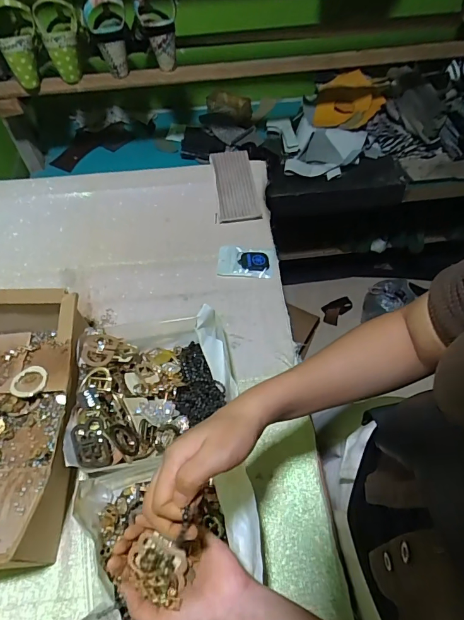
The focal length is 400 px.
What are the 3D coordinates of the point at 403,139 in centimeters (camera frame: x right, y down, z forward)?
(42.5, -42.2, 100.2)

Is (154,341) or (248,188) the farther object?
(248,188)

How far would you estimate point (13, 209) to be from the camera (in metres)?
0.772

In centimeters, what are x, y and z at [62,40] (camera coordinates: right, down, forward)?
(-31.4, -49.8, 74.5)

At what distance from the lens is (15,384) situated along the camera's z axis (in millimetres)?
563

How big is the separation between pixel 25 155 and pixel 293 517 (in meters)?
1.004

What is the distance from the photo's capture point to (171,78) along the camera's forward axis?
84.1 cm

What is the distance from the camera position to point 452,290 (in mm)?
335

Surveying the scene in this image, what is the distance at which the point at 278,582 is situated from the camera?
1.512ft

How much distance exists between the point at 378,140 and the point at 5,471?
1027mm

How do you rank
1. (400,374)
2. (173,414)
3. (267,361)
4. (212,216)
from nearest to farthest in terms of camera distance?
1. (400,374)
2. (173,414)
3. (267,361)
4. (212,216)

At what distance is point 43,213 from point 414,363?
693 millimetres

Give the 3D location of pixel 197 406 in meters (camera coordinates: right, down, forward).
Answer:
(-0.045, 0.126, 0.526)

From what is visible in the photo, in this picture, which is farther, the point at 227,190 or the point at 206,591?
the point at 227,190

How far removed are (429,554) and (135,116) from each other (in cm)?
122.5

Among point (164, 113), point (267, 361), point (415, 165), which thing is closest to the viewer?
point (267, 361)

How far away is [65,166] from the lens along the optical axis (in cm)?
107.2

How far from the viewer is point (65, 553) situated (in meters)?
0.474

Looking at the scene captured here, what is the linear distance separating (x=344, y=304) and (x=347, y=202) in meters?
0.547

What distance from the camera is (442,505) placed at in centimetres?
25.8

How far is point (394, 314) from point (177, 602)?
0.320 meters

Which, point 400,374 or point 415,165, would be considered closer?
point 400,374

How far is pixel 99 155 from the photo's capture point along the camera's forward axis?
3.605ft
